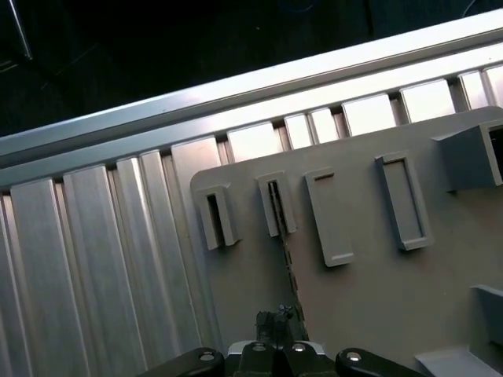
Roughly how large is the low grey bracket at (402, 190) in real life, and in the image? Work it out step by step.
Actual span ≈ 5.8 cm
Edges: (393, 153), (417, 248)
Apparent span = √((417 − 393)² + (248 − 153)²) = 98 px
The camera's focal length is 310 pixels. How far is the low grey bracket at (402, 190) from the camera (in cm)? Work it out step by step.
Depth = focal length × actual span ÷ apparent span = 310 × 5.8 ÷ 98 = 18.3 cm
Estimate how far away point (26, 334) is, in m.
0.207
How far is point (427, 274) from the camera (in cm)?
19.1
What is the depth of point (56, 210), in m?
0.211
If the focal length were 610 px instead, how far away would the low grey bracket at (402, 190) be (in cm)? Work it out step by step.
Depth = focal length × actual span ÷ apparent span = 610 × 5.8 ÷ 98 = 36.1 cm
